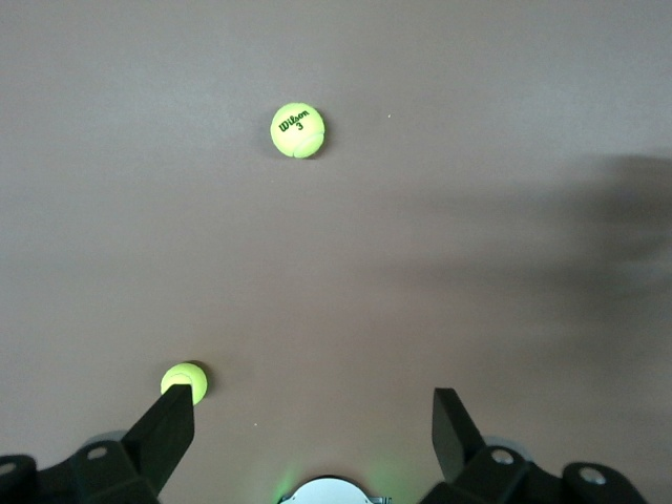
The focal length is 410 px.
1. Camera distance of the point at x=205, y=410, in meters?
0.67
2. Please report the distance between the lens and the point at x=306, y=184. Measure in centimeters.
58
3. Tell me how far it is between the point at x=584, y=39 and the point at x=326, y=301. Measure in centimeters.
50
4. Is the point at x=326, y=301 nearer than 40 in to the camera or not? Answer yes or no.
Yes
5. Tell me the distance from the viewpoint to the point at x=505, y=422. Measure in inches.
26
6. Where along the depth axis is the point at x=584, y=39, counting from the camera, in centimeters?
52
